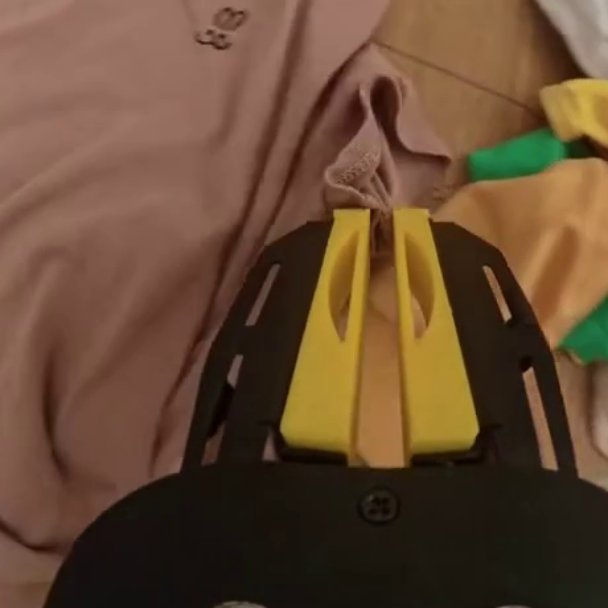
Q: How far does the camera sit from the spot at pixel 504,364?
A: 2.7 inches
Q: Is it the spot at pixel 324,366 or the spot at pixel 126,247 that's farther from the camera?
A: the spot at pixel 126,247
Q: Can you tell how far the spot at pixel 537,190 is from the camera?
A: 6.3 inches
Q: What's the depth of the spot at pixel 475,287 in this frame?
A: 3.2 inches
